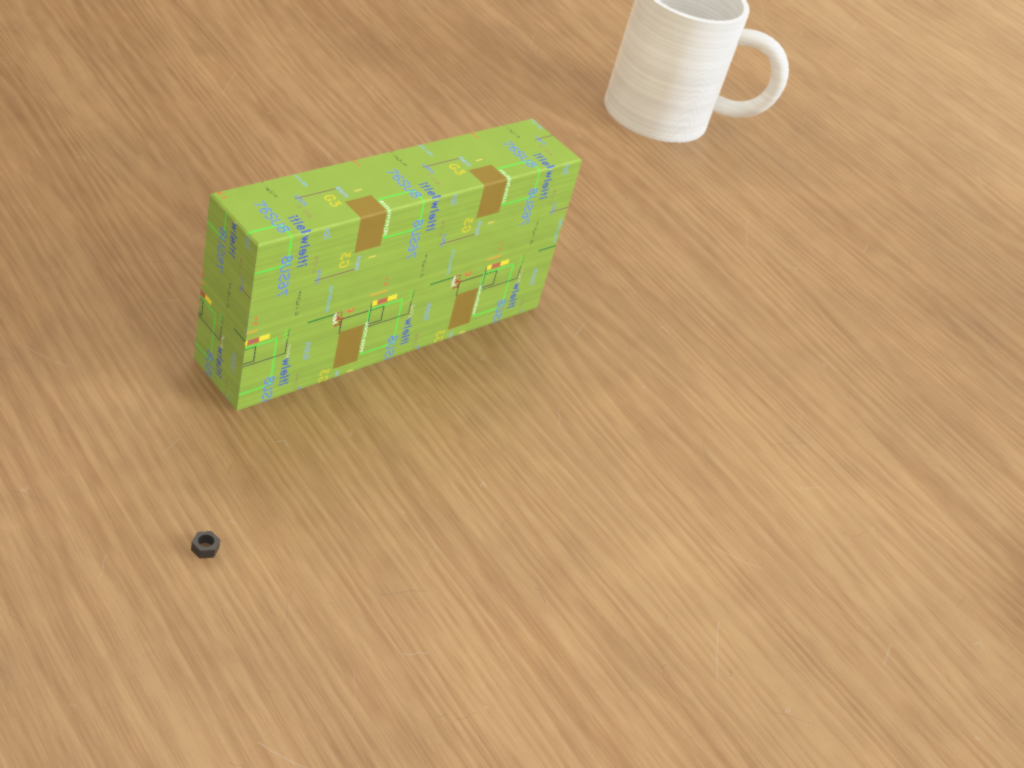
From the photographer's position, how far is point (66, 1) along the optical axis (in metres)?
0.811

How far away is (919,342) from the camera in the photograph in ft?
2.456

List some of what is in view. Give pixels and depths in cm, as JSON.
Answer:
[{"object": "mug", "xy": [685, 67], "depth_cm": 81.5}]

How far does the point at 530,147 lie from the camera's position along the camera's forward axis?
63.1 cm

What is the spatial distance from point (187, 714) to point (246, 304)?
0.167m

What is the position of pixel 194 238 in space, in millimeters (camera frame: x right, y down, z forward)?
(-157, -72, 672)

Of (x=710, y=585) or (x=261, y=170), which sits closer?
(x=710, y=585)

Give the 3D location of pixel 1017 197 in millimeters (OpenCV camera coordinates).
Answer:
(336, -124, 901)

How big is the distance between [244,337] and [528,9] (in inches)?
18.34

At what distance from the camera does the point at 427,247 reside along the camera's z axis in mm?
601

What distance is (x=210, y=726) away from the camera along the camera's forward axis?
474mm

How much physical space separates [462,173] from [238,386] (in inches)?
5.34

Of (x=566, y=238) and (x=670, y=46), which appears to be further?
(x=670, y=46)

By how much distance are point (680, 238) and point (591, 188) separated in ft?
0.201

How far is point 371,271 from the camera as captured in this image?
1.925 feet

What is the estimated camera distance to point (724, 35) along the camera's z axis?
807 mm

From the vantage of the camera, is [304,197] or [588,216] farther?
[588,216]

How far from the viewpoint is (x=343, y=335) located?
23.75 inches
